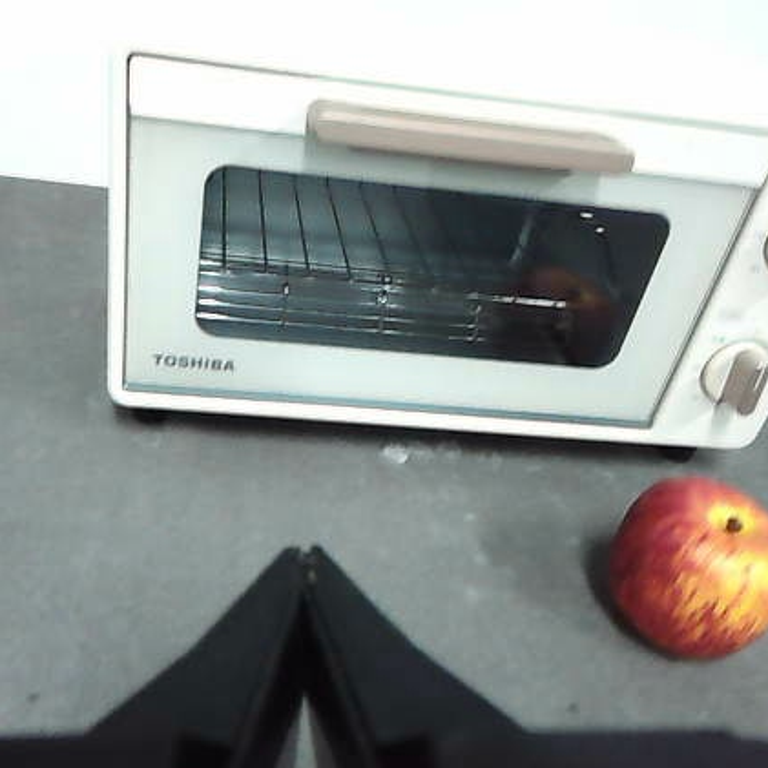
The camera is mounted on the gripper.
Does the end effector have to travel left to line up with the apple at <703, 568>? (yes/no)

No

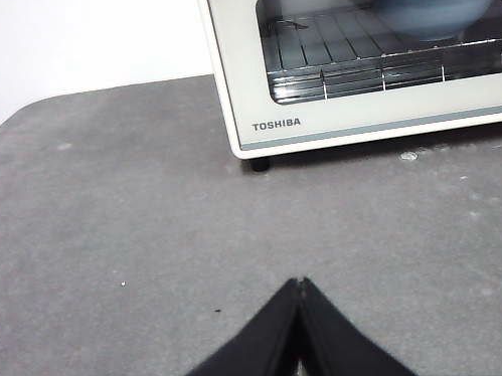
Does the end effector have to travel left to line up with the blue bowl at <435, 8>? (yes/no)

No

